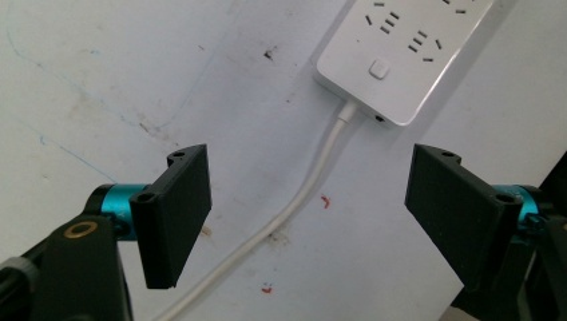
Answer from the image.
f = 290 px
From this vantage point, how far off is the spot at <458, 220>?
I'd estimate 3.3 in.
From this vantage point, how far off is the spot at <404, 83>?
I'd estimate 8.5 in.
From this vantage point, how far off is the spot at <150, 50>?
I'd estimate 9.9 in.
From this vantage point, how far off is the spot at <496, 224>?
I'd estimate 2.8 in.
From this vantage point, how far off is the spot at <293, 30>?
I'd estimate 9.7 in.
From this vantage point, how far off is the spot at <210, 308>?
I'd estimate 10.3 in.
